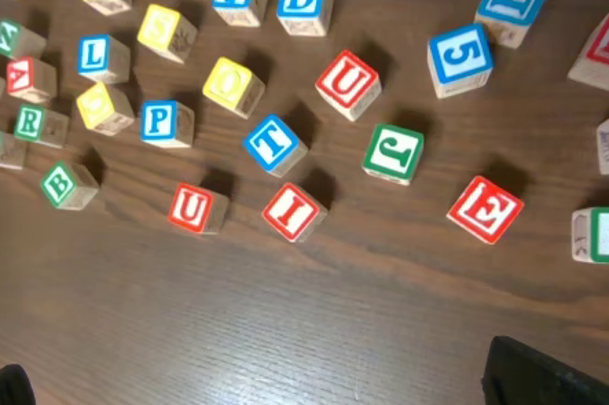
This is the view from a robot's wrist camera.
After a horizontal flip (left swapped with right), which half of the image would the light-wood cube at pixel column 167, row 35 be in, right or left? Right
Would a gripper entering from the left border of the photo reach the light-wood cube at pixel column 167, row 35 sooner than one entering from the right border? Yes
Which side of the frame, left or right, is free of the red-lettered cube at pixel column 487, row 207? Left
